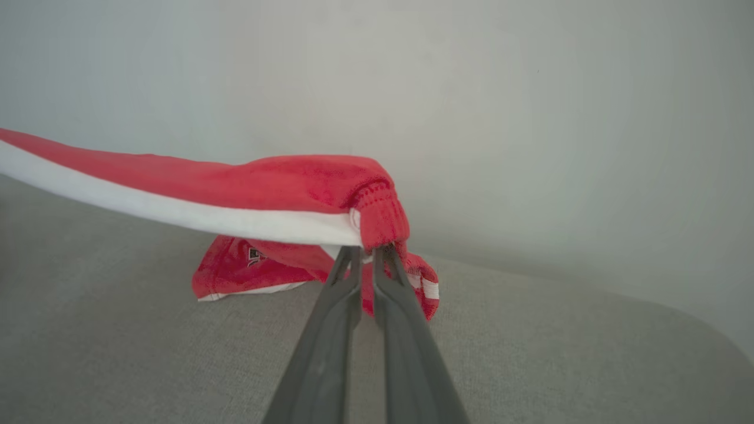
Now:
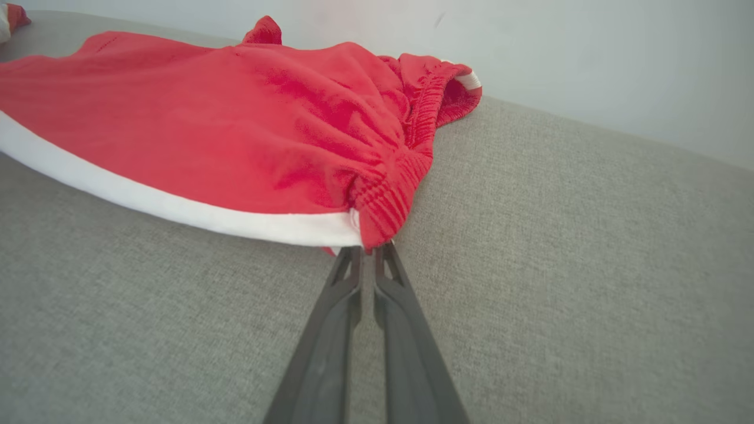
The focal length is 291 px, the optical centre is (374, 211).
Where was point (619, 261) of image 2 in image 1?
out of view
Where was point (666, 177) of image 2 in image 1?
[567, 368]
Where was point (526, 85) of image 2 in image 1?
[465, 229]
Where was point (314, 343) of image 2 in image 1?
on the gripper
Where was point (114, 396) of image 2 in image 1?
out of view
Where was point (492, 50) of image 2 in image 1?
[431, 205]
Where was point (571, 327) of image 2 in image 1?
out of view
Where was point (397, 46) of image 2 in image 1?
hidden
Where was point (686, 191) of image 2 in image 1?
[583, 381]
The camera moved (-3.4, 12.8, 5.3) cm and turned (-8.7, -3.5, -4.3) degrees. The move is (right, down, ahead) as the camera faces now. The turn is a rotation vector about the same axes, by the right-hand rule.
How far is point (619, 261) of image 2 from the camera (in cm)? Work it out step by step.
Match in image 1: out of view, so can't triangulate
Estimated depth ≈ 14.2 cm
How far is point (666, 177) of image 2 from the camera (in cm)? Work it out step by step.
Match in image 1: (567, 368)
Lens distortion: too large to triangulate
Estimated depth ≈ 18.7 cm
